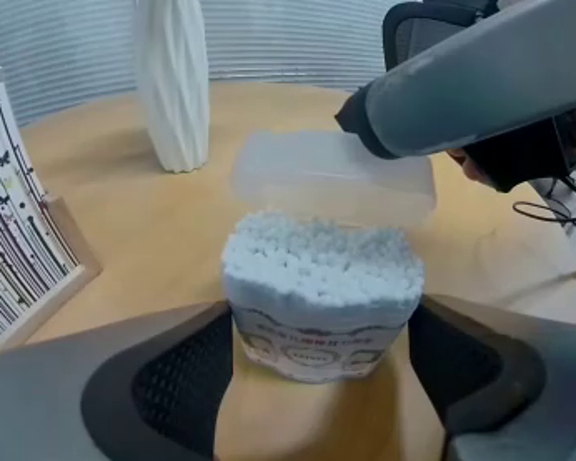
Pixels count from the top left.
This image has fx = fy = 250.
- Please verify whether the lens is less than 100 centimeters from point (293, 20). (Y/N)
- Y
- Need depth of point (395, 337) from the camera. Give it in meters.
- approximately 0.093 meters
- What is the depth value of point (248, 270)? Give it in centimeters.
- approximately 8.3 centimeters
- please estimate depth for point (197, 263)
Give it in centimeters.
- approximately 17.7 centimeters
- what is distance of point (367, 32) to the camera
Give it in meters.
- approximately 0.775 meters
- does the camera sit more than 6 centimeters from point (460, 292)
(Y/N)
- Y
